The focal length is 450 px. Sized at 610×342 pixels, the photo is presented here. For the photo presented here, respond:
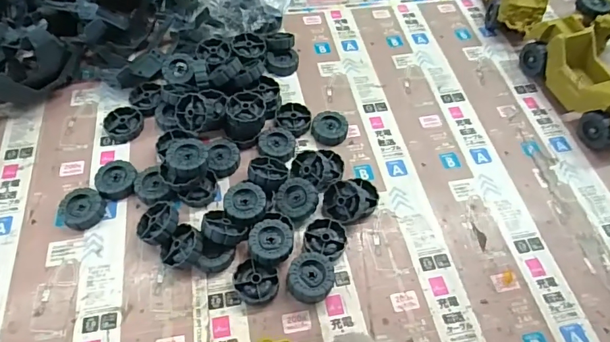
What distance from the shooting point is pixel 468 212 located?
0.437 metres

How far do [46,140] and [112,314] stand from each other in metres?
0.211

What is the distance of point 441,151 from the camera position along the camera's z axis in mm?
477

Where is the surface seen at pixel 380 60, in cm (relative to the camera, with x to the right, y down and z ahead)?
(9.3, -13.7, 55.1)

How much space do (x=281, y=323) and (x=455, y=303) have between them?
0.151 m

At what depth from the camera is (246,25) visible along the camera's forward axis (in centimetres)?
52.9

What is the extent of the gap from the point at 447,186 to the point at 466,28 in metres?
0.255

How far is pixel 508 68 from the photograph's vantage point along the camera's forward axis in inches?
21.64

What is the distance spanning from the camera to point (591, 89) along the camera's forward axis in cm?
47.2

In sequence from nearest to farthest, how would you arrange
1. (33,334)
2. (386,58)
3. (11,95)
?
(33,334) → (11,95) → (386,58)

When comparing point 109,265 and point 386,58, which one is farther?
point 386,58

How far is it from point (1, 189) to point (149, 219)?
164mm

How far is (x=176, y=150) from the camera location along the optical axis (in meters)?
0.414

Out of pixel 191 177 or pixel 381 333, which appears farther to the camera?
pixel 191 177

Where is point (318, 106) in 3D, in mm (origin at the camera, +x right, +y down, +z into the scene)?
(15, -73, 502)

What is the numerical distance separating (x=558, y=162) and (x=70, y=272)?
1.612ft

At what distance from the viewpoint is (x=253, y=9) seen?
0.539 meters

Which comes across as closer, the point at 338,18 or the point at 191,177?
the point at 191,177

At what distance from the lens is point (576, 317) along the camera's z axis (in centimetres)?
38.1

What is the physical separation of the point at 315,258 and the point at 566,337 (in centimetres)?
22.0

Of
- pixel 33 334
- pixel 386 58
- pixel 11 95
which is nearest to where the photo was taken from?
pixel 33 334

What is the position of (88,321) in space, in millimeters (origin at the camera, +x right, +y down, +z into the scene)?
(-177, 123, 364)

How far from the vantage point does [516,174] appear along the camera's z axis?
1.526 ft
